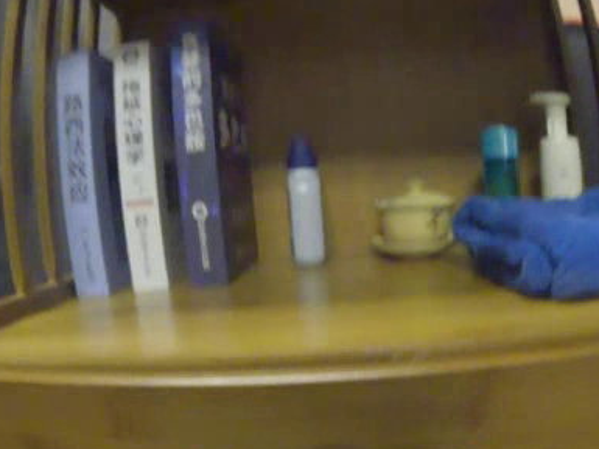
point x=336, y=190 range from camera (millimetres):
570
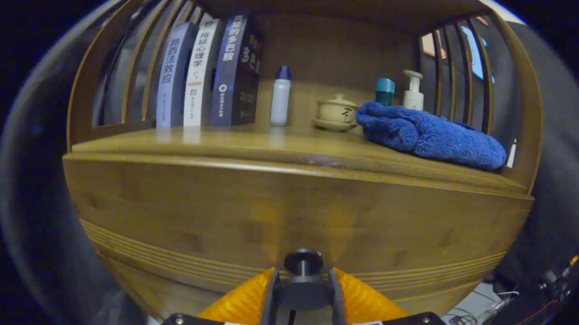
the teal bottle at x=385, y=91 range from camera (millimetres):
355
